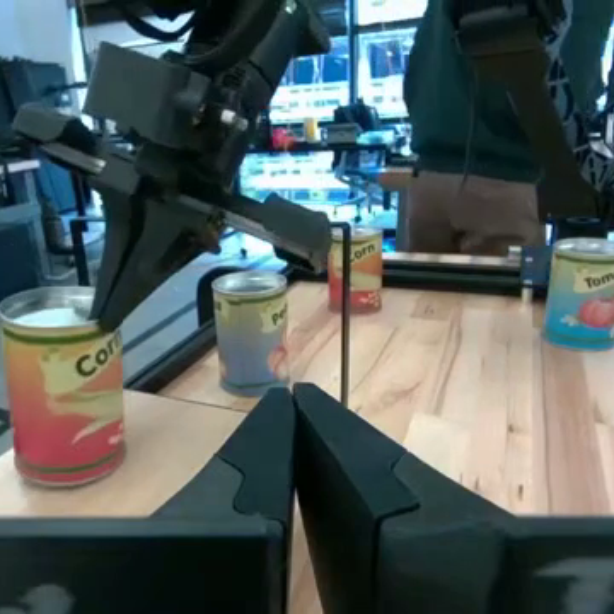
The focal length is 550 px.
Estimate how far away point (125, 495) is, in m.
0.317
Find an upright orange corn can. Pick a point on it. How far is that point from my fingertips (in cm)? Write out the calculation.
Where the fingertips would meet: pixel (288, 409), depth ~ 11.0 cm
Upright orange corn can: pixel (63, 393), depth ~ 32.2 cm
Forward = object depth - fingertip depth = 32.2 - 11.0 = 21.2 cm
Right of the fingertips ~ -11.1 cm
Down from the fingertips ~ 2.8 cm
Total distance = sqrt(forward**2 + right**2 + down**2) = sqrt(21.2**2 + (-11.1)**2 + 2.8**2) = 24.1 cm
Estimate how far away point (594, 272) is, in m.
0.518
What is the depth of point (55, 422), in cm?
33.0
